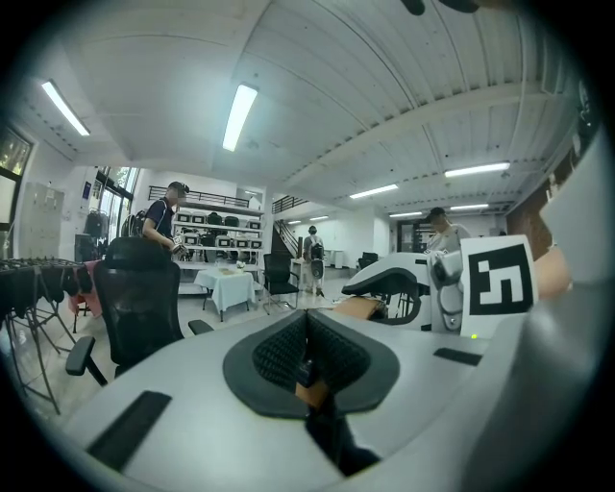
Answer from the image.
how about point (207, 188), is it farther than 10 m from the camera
no
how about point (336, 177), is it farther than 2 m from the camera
yes
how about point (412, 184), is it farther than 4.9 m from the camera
no
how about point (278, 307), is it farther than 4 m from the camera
no
